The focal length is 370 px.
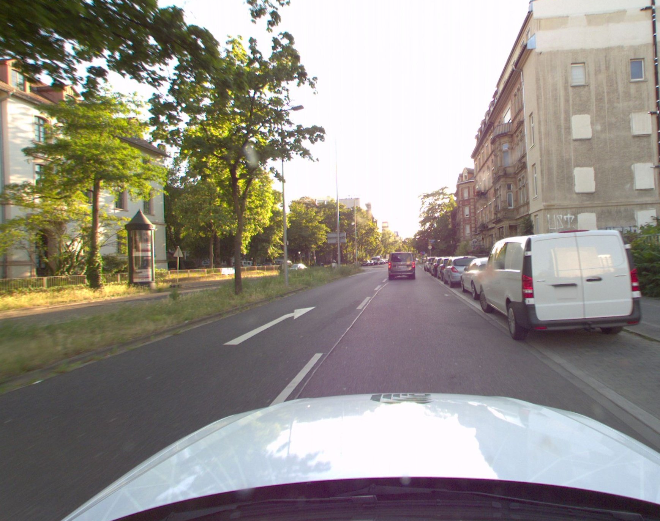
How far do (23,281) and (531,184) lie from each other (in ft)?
109

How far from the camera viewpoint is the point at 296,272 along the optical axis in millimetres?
24350

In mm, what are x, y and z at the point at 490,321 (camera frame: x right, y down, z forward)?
(3706, 1402, 7958)

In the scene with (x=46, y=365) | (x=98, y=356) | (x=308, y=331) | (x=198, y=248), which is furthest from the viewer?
(x=198, y=248)

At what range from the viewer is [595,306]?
5.18 m

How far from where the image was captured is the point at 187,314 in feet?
32.2

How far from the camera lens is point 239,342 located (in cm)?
722

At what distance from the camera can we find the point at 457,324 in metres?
7.80

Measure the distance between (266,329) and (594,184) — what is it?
24461 millimetres

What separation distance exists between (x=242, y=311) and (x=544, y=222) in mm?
21001

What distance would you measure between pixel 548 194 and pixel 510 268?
20769mm

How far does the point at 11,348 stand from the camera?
662cm

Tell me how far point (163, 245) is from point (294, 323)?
38534 mm

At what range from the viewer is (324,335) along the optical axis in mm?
7428

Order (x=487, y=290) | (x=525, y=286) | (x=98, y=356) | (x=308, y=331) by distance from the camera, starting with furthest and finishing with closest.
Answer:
(x=487, y=290)
(x=308, y=331)
(x=98, y=356)
(x=525, y=286)

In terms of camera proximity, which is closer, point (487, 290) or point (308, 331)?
point (308, 331)

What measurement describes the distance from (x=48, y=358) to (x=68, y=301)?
57.2ft

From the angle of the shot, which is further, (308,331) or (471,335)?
(308,331)

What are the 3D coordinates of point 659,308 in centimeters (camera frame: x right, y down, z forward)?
(727, 107, 700)

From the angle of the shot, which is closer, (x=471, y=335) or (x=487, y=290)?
(x=471, y=335)

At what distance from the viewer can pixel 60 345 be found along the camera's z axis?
21.5 ft

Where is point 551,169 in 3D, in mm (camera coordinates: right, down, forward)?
(15124, -6140, 22782)

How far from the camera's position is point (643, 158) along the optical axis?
2129 cm
